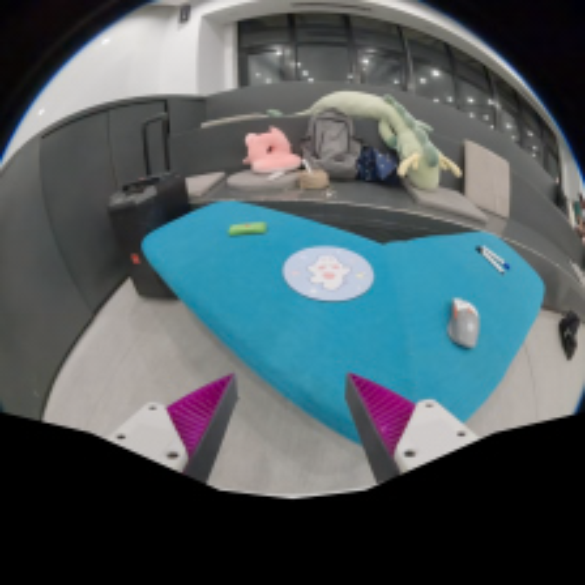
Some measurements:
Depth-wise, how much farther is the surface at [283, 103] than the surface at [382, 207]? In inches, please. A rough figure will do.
21 inches
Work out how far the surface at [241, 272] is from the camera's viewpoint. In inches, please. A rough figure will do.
20 inches
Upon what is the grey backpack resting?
The grey backpack is resting on the tiered bench seating behind the blue table.
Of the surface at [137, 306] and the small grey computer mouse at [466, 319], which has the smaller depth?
The small grey computer mouse at [466, 319]
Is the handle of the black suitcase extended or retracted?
The handle of the suitcase is extended.
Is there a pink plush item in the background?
Yes, a pink plush item is visible in the background.
